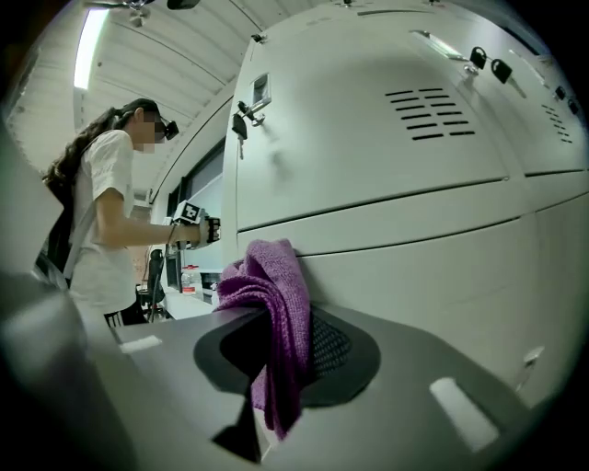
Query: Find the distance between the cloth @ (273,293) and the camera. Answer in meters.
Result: 0.089 m.
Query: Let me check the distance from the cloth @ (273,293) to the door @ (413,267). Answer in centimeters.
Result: 9.7 cm.
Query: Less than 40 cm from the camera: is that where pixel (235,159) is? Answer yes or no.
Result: Yes.
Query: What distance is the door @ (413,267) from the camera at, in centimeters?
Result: 7.6 cm.
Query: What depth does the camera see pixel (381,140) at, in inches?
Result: 3.5 in.
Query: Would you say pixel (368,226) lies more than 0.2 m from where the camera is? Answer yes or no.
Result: No.
